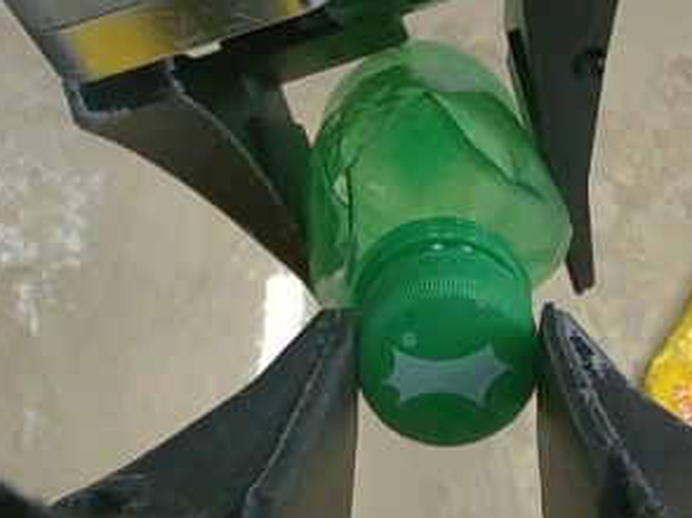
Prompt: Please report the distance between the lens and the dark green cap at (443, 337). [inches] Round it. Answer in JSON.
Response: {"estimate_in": 5}

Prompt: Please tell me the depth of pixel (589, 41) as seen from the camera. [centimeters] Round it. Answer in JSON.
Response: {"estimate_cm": 19}

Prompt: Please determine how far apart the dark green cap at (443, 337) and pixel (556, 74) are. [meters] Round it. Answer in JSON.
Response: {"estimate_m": 0.09}

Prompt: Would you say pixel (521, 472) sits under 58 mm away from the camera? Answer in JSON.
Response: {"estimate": false}

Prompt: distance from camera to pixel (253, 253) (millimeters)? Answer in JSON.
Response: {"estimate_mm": 547}

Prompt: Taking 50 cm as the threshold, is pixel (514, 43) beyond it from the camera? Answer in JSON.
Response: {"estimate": false}

